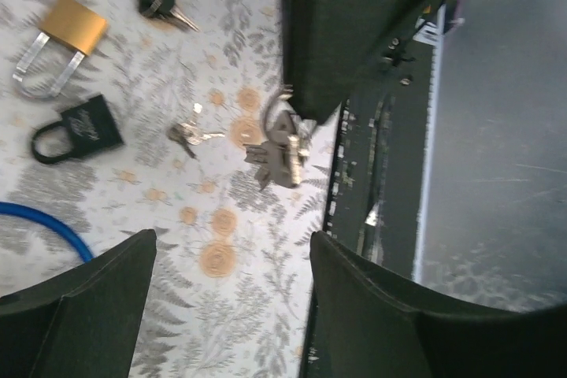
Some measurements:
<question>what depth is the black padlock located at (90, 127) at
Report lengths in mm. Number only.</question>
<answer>333</answer>
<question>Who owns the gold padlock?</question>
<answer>can't tell from the photo</answer>
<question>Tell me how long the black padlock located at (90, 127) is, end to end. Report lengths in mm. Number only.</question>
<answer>88</answer>
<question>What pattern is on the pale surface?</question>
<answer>leaves and round flowers</answer>
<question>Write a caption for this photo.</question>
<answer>Padlocks and keys are scattered on a patterned surface beneath a gripper.</answer>
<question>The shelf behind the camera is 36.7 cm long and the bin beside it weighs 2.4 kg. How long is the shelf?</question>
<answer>The shelf is 36.7 cm long.</answer>
